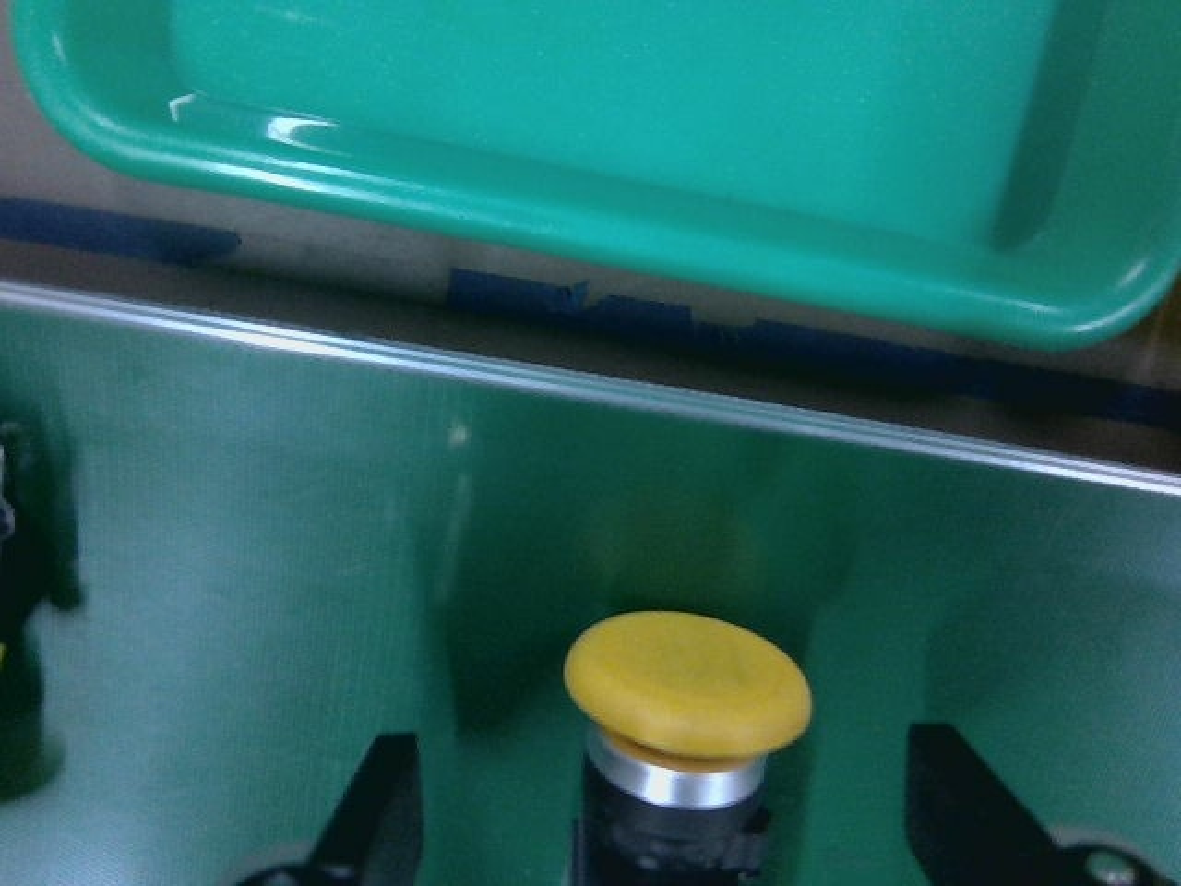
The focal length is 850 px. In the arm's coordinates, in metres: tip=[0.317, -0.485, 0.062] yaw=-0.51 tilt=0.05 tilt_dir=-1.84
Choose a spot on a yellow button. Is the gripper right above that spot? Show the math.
Yellow button: pixel (694, 687)
Where the gripper would land: (659, 758)
Offset right in the picture ≈ 0.004 m
Offset up in the picture ≈ 0.024 m
Picture right, in the arm's axes = (cos(yaw), sin(yaw)) = (cos(-0.51), sin(-0.51)) = (0.873, -0.488)
Picture up, in the arm's axes = (-sin(yaw), cos(yaw)) = (0.488, 0.873)
Move = offset right × picture right + offset up × picture up = 0.004 × (0.873, -0.488) + 0.024 × (0.488, 0.873) = (0.015, 0.019) m
Goal = tip + move = (0.317, -0.485) + (0.015, 0.019) = (0.332, -0.466) m
Distance to move = √(0.015² + 0.019²) = 0.024 m
Lined up (within 0.02 m)? 0.024 ≥ 0.02, so no
